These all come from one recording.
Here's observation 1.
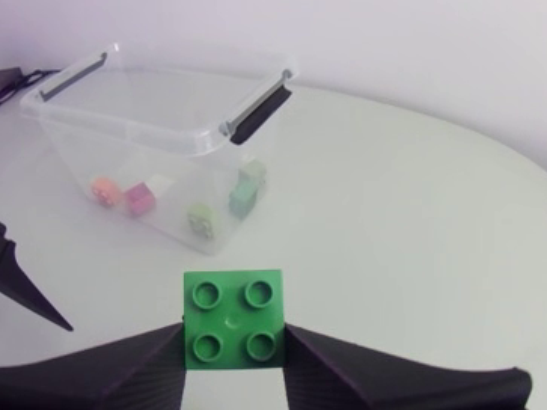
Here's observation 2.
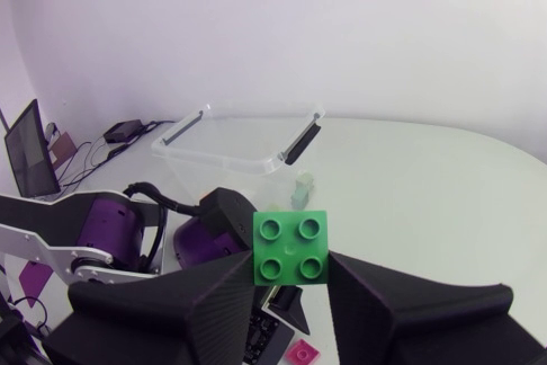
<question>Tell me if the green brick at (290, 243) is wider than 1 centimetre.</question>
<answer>Yes.</answer>
